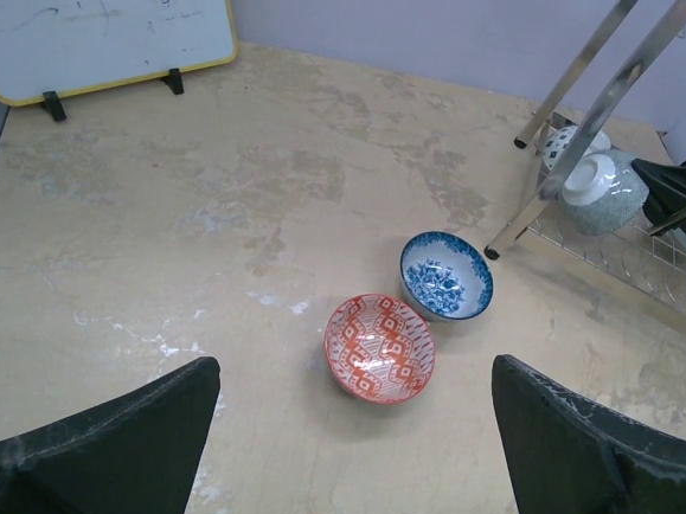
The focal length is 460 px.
- fingertips → the red-orange bowl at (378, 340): 37 cm
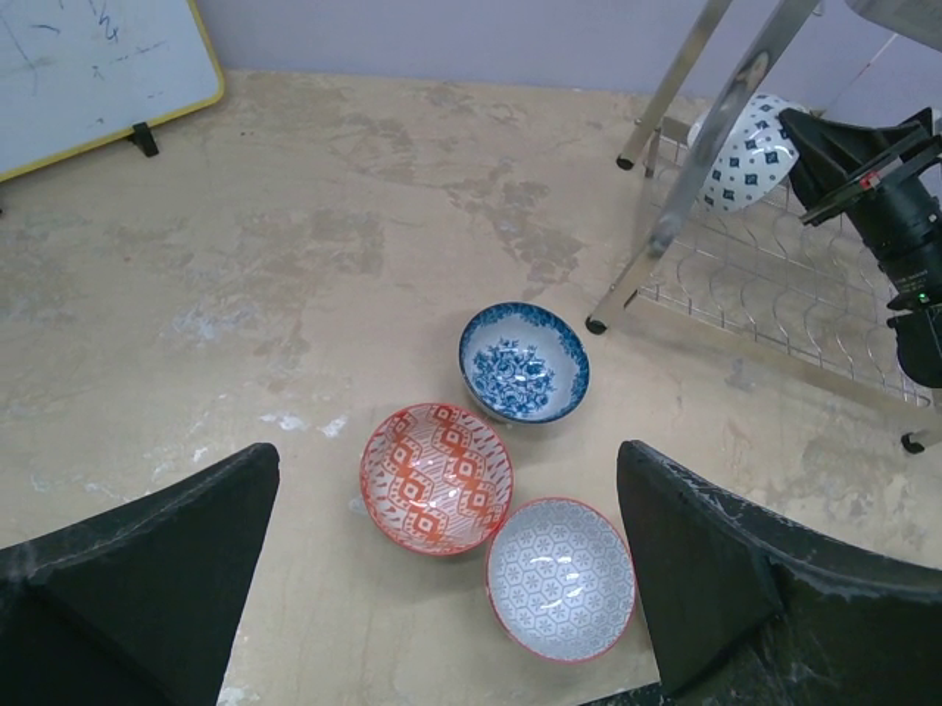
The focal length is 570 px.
- fingertips → the blue floral bowl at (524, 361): 41 cm
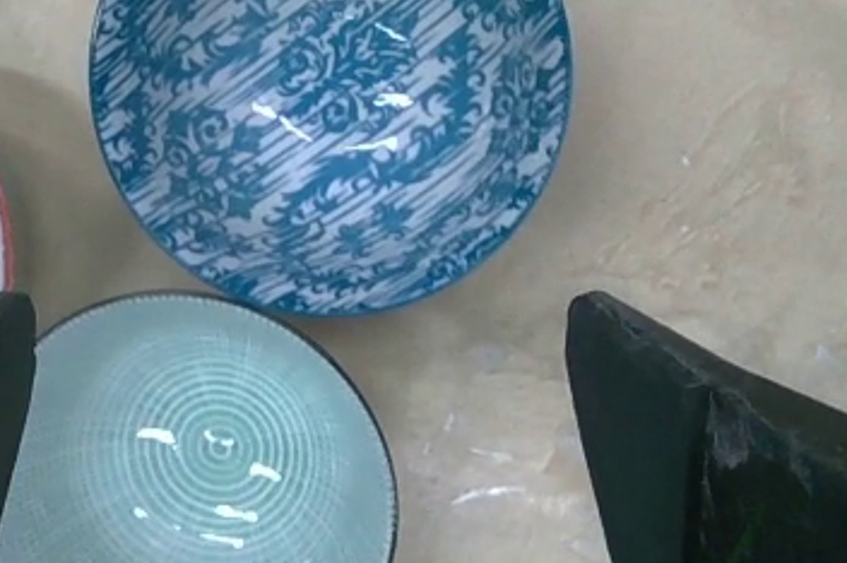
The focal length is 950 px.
- fingertips → the blue-and-white patterned bowl at (330, 70): 14 cm
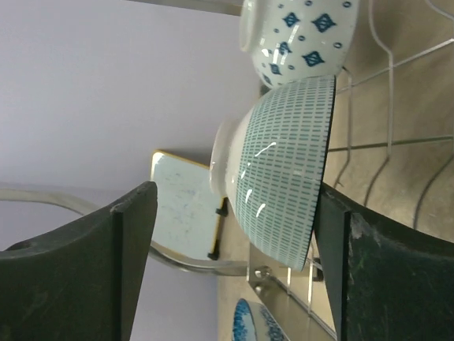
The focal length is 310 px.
- fingertips → the blue-and-white patterned bowl at (299, 16): 12 cm
